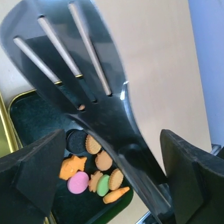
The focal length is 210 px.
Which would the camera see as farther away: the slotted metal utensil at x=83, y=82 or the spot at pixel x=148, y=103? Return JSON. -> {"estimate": "spot at pixel x=148, y=103"}
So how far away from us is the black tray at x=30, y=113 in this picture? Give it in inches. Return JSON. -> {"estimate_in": 14.0}
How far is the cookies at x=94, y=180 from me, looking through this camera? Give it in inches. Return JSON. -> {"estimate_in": 16.3}
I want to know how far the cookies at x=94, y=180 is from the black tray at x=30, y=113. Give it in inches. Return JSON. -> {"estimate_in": 7.2}
